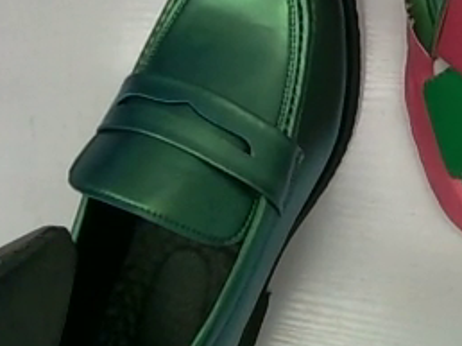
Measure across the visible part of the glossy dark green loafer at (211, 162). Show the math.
Actual size ~ 10.5 cm
Opposite edges: (108, 115), (310, 207)
Size in the image = sqrt((310 - 108)**2 + (207 - 115)**2) = 222 px
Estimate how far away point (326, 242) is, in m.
0.369
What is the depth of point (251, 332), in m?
0.365
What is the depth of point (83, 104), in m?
0.401
